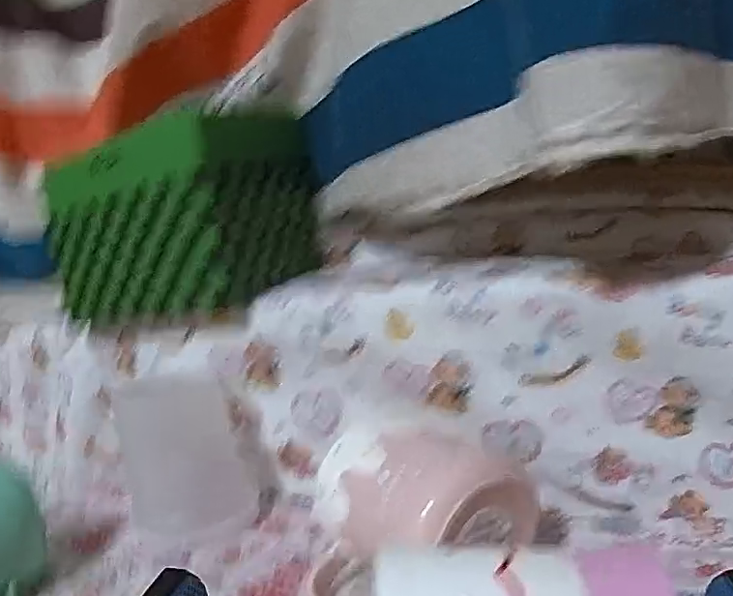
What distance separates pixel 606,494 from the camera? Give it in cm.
Approximately 32 cm.

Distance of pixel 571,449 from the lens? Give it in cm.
It's about 33 cm away.

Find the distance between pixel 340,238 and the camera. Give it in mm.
483 mm, roughly.

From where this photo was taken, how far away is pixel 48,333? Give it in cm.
I'd say 49 cm.

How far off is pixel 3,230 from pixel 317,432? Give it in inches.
Looks like 16 in.

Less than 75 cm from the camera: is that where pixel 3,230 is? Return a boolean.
true

